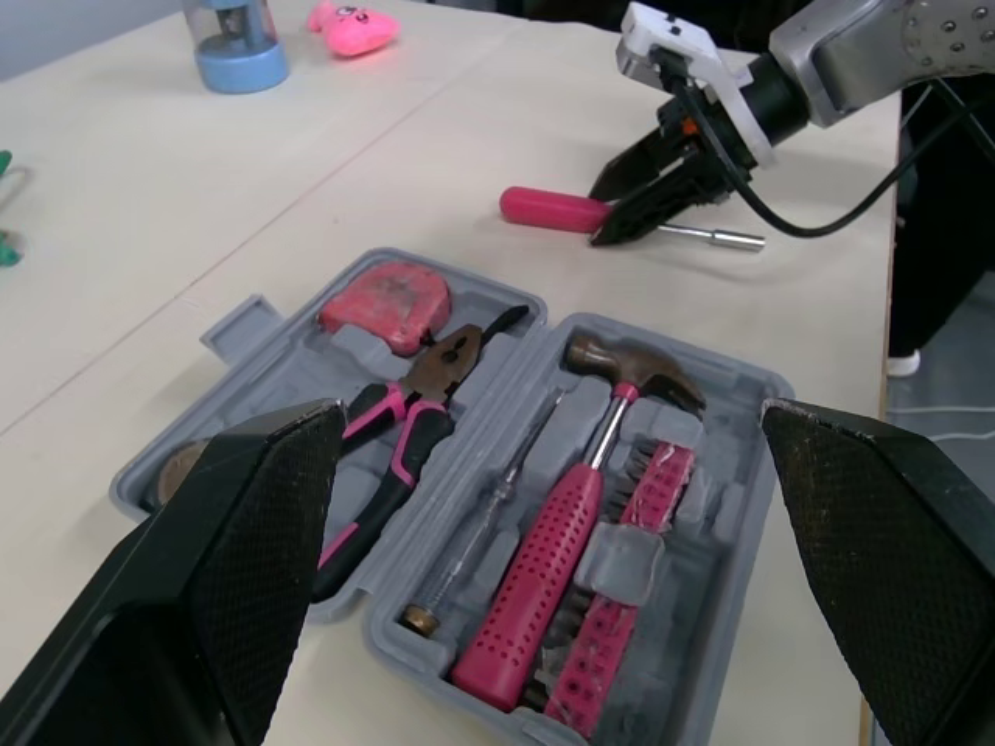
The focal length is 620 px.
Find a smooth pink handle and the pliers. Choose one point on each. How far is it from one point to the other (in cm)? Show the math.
Smooth pink handle: pixel (492, 672), depth: about 20.5 cm
Pliers: pixel (415, 400), depth: about 29.8 cm
Gap in the image plane: about 9.5 cm
Depth gap = 29.8 - 20.5 = 9.3 cm
Total distance = sqrt(gap in the image plane^2 + depth gap^2) = sqrt(9.5^2 + 9.3^2) = 13.3 cm
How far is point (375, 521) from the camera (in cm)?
24.7
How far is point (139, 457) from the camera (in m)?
0.260
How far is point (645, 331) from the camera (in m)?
0.320
